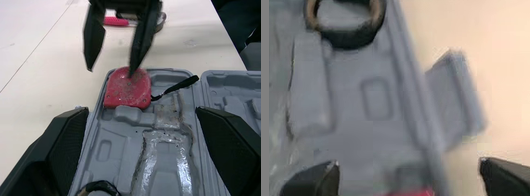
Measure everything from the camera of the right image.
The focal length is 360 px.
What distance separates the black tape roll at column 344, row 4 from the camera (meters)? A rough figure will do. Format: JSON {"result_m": 0.21}
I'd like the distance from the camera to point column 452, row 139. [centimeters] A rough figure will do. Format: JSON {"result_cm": 16}
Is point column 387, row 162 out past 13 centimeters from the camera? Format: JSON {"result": true}
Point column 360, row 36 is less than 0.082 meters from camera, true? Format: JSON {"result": false}
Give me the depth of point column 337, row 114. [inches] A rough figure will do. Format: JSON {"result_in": 7}
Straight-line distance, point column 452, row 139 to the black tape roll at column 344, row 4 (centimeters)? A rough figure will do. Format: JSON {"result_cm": 10}
